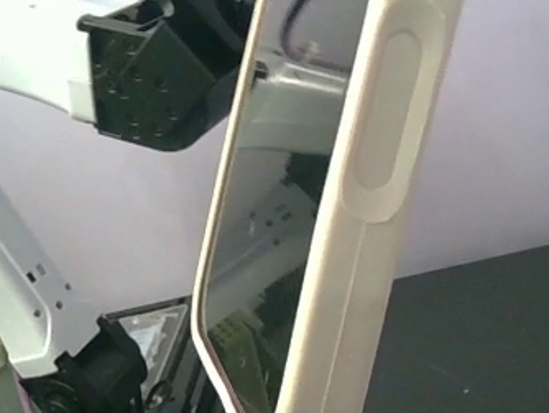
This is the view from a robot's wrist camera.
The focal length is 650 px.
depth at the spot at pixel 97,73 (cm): 32.2
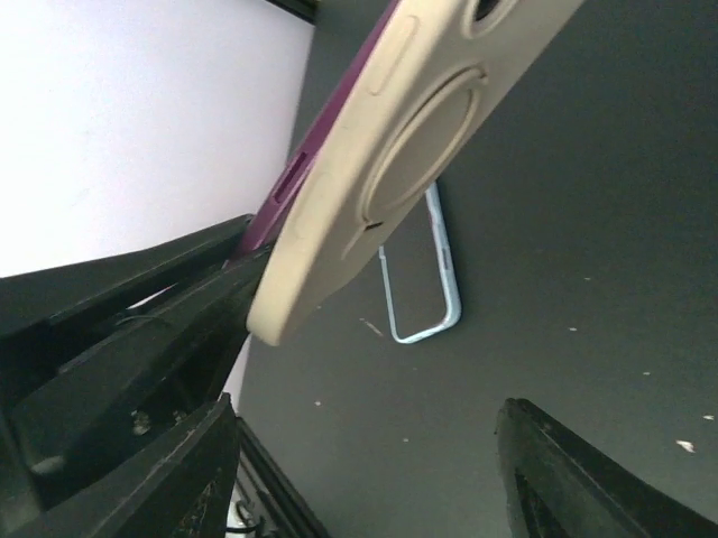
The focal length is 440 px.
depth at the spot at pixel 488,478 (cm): 30.2
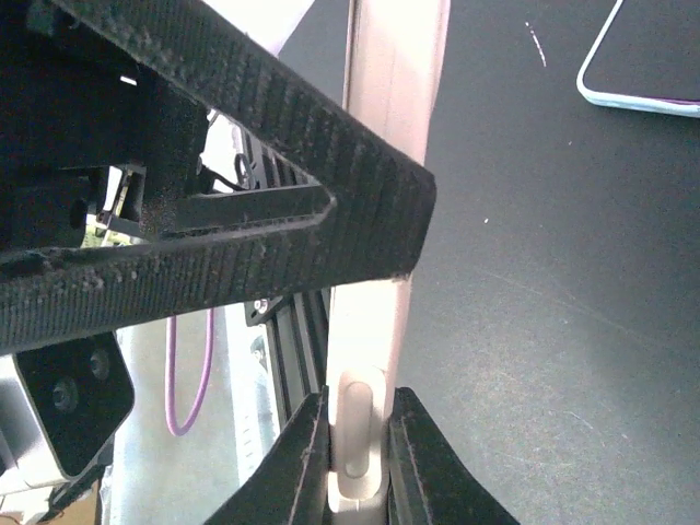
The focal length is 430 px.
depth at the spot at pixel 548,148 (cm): 24.2
